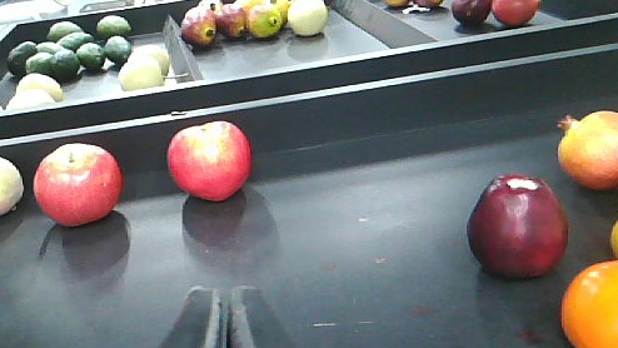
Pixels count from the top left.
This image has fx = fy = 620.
Between the neighbour apple at column 517, row 1 and the bright apple at column 78, row 179, the distance is 36.4 in.
The real width of the bright apple at column 78, row 179 is roughly 3.9 in.
